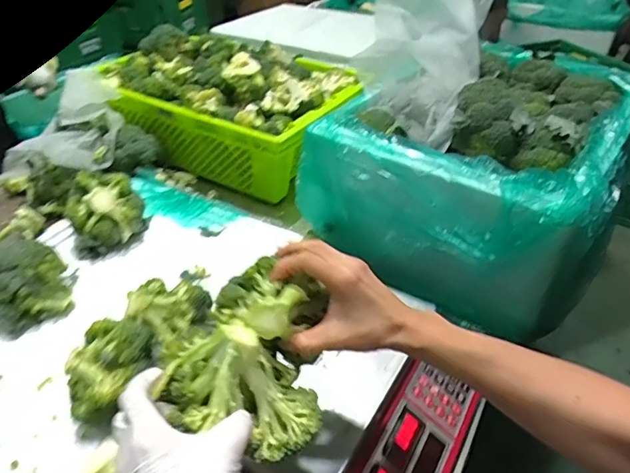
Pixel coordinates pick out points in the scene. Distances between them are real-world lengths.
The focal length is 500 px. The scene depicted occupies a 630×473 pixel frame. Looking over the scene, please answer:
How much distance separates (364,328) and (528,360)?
0.434 ft

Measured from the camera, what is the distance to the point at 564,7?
2324 mm

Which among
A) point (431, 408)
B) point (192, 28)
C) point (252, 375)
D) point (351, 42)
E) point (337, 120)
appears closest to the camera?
point (252, 375)

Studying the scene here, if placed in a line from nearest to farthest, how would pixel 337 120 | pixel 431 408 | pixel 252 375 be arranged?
pixel 252 375 → pixel 431 408 → pixel 337 120

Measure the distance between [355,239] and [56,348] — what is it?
0.464 meters

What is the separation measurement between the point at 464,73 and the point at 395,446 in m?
0.584

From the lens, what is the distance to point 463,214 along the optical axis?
25.69 inches

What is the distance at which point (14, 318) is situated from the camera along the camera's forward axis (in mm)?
704

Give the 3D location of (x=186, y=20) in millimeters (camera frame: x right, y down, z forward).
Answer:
(-601, -1009, 2333)

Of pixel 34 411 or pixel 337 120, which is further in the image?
pixel 337 120

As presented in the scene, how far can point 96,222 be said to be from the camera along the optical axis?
2.701ft

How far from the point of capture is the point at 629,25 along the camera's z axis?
2.290 metres

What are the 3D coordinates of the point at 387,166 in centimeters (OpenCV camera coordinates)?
(10.3, -9.9, 70.3)

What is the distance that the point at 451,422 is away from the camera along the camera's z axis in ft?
1.887

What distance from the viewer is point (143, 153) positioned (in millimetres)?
994

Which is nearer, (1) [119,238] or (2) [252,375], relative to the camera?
(2) [252,375]

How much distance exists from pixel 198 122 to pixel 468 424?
2.360 feet

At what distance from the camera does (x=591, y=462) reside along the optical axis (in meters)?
0.373

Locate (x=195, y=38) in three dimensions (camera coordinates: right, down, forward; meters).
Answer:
(-0.278, -0.460, 1.159)

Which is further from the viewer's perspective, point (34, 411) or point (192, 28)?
point (192, 28)

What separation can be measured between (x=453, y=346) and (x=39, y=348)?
22.86 inches

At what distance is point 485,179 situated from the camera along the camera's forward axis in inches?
24.47

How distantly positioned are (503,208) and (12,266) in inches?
25.87
